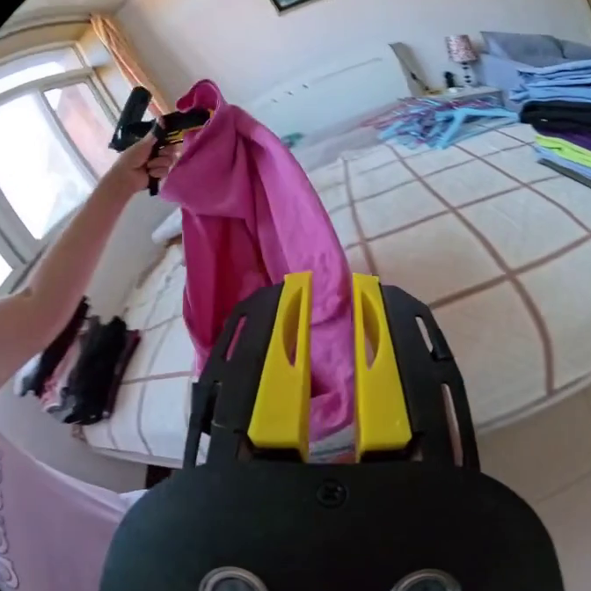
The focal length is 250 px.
the point at x=328, y=483 camera range ... 4.4 cm.
the point at x=126, y=290 / the point at x=498, y=162 distance ... 159.9 cm.
range to the point at x=303, y=477 ... 4.6 cm.
